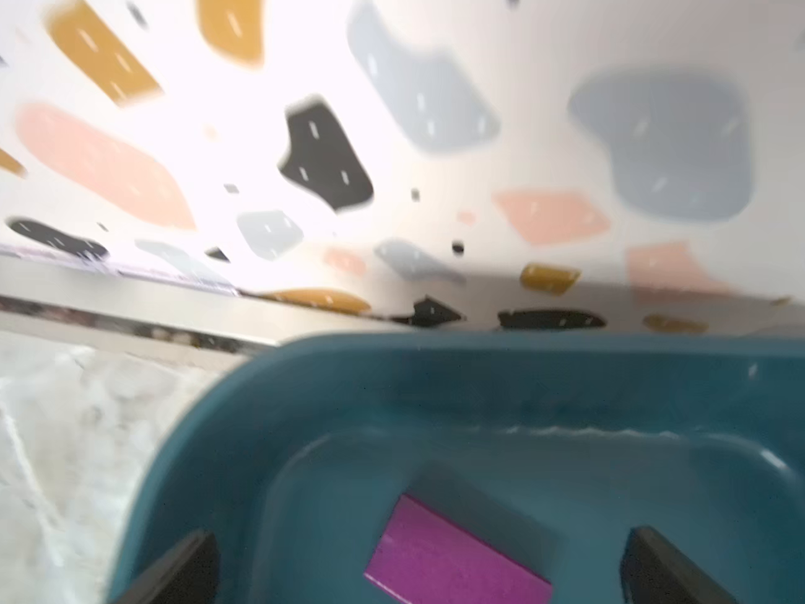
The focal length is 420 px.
Is the storage bin @ column 545, row 369 positioned to the left or right of the gripper in this frame?
Answer:
right
gripper pushed 1 inch where it points... still short of the storage bin @ column 545, row 369? Write 1 for yes and 0 for no.
Answer:
1
Looking at the wrist camera feed, what's the up/down separation between the storage bin @ column 545, row 369 and the gripper's pointing line? Use inches.
Answer:
up 0.5 inches
